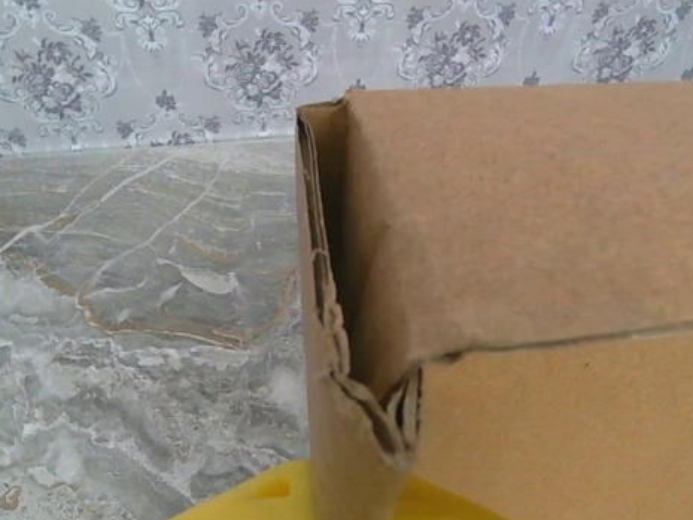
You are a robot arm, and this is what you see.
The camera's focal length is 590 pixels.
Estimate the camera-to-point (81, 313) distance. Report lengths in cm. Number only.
26.3
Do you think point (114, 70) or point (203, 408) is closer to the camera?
point (203, 408)
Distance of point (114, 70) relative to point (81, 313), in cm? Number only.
14.4
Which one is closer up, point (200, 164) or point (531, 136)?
point (531, 136)
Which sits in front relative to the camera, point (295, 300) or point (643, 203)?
point (643, 203)
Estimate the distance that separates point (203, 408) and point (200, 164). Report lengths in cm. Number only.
15.2
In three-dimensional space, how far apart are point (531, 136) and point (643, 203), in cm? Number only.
2.0
